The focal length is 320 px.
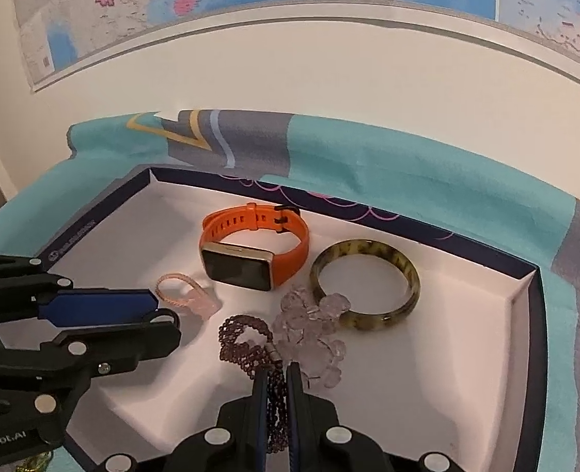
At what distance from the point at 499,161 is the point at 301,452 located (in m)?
0.251

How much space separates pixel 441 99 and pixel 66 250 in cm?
30.5

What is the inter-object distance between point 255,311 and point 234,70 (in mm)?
244

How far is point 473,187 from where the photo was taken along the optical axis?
217mm

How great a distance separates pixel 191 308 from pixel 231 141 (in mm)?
204

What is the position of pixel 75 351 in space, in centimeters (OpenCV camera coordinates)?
(-7.4, 3.6, 8.5)

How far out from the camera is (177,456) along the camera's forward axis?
5.9 centimetres

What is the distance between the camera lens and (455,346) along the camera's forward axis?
0.457ft

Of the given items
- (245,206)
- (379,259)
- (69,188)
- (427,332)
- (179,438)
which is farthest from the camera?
(69,188)

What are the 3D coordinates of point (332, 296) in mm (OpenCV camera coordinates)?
(20, 27, 143)

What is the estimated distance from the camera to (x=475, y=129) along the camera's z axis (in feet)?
0.692

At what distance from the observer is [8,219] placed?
0.981 feet

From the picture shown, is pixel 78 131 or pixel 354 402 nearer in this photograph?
pixel 354 402

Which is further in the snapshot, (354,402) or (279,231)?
(279,231)

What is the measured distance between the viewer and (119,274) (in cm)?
19.3

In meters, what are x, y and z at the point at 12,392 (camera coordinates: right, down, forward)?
(-0.081, 0.040, 0.056)

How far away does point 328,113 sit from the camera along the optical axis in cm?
27.0

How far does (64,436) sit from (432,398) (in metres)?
0.147

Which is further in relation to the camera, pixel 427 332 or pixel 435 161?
pixel 435 161

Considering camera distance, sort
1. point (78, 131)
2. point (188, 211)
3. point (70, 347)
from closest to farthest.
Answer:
point (70, 347)
point (188, 211)
point (78, 131)

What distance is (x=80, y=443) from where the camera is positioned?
104mm

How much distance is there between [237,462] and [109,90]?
1.603ft

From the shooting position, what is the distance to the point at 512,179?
0.202 metres
